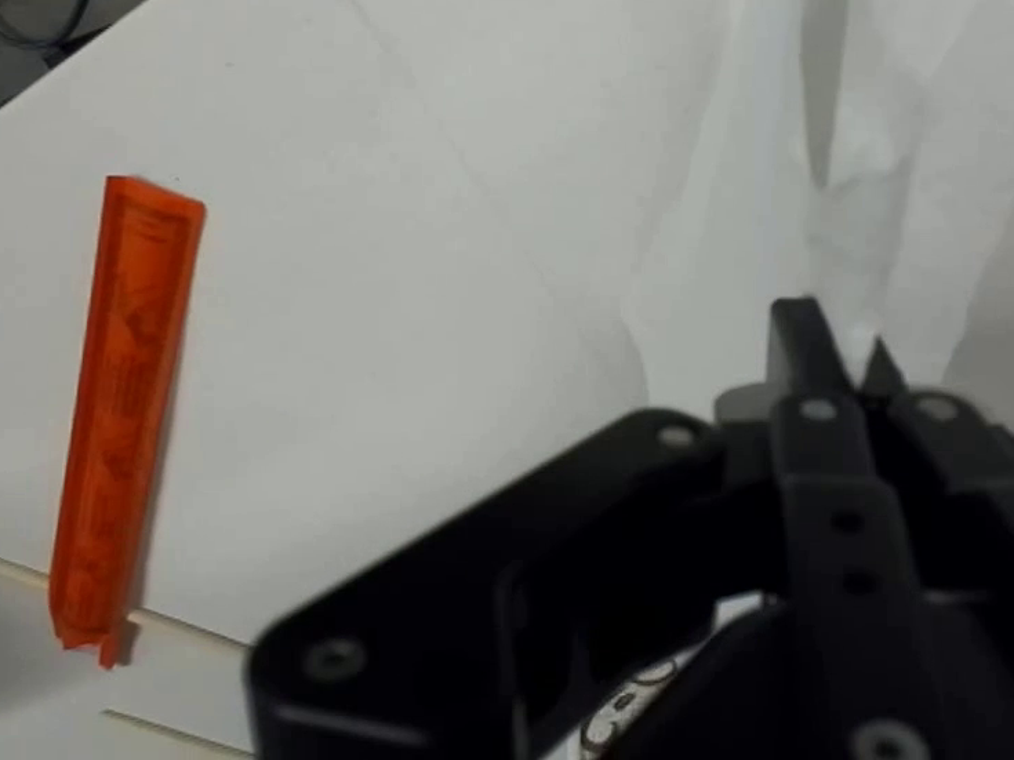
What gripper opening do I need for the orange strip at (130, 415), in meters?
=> Best guess: 0.031 meters.
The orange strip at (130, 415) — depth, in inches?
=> The depth is 13.3 inches.
